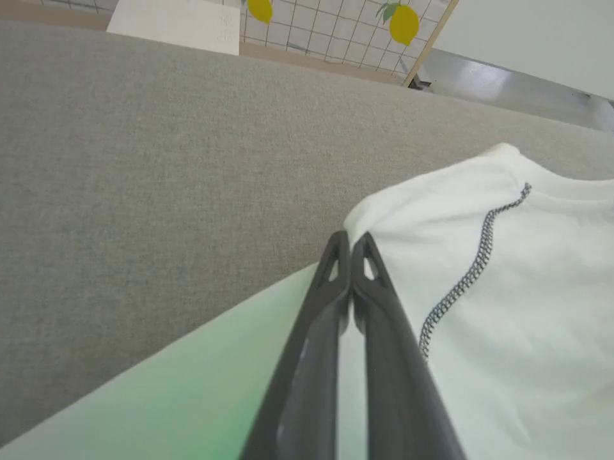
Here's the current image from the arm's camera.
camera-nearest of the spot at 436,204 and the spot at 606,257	spot at 436,204
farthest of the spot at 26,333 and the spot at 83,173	spot at 83,173
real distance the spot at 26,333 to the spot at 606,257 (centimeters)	35.8
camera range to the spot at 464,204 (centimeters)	18.4
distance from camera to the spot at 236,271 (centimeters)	18.3
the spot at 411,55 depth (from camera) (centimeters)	77.3
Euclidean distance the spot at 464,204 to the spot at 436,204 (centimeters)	2.3
